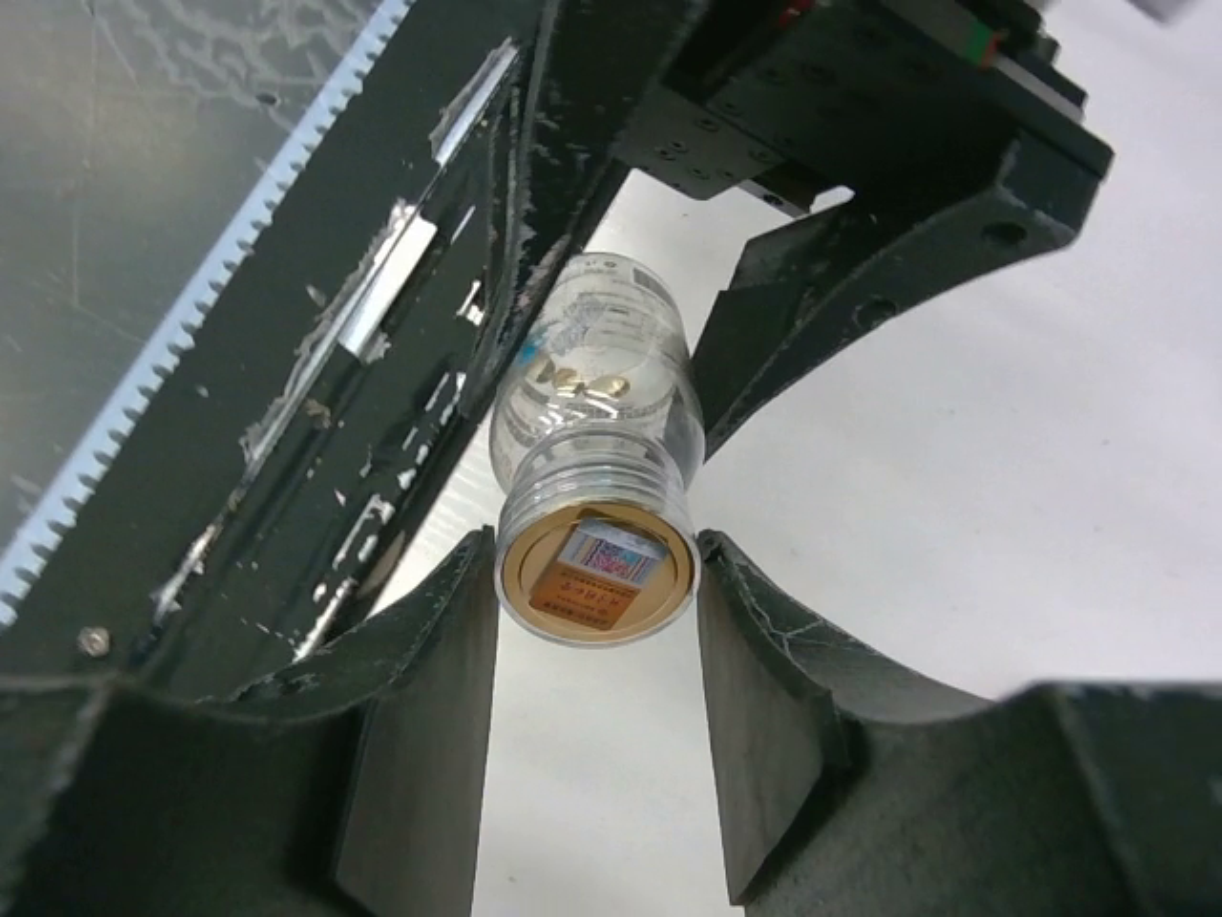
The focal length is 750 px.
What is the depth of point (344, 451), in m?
0.320
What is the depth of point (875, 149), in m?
0.141
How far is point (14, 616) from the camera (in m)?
0.295
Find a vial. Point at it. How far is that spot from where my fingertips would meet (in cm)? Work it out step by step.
Where the fingertips would meet: at (601, 545), depth ≈ 14.9 cm
Vial: at (596, 438), depth ≈ 14.8 cm
Ahead = object depth - fingertip depth = 14.8 - 14.9 = -0.1 cm
Right of the fingertips ≈ -0.1 cm
Down from the fingertips ≈ -2.1 cm
Straight-line distance = √(ahead² + right² + down²) = √((-0.1)² + (-0.1)² + (-2.1)²) = 2.1 cm
